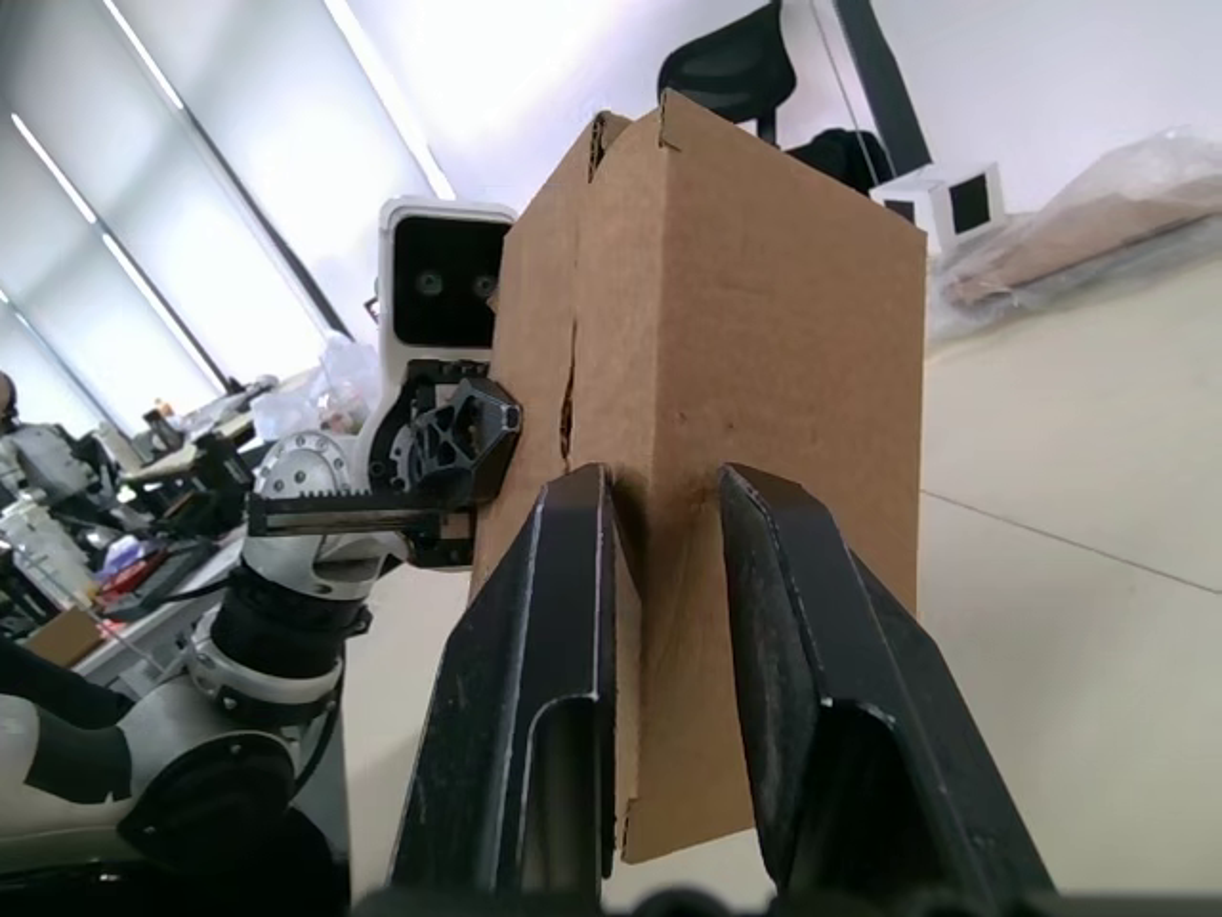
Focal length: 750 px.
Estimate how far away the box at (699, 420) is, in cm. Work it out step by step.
Real span ≈ 10.2 cm
Edges: (687, 845), (708, 113)
Span in pixels = √((708 - 687)² + (845 - 113)²) = 732 px
Distance from the camera = focal length × real span / span in pixels = 750 × 10.2 / 732 = 10.5 cm
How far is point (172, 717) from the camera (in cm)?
31.9
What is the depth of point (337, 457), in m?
0.309
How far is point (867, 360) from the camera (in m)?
0.125
